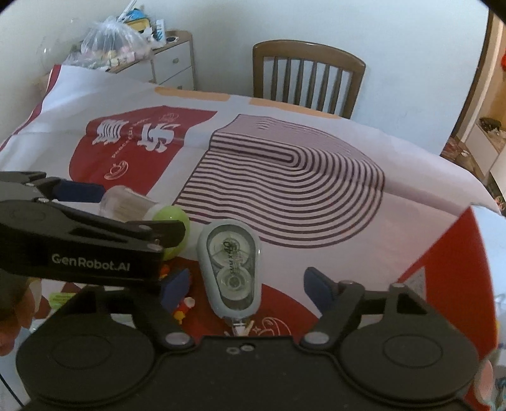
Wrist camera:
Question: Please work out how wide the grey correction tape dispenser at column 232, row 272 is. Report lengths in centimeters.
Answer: 4.1

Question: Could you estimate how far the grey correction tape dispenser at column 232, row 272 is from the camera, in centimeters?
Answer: 16.8

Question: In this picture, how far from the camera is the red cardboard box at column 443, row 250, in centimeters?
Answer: 12.0

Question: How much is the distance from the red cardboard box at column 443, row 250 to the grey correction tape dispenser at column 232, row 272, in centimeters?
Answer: 15.5

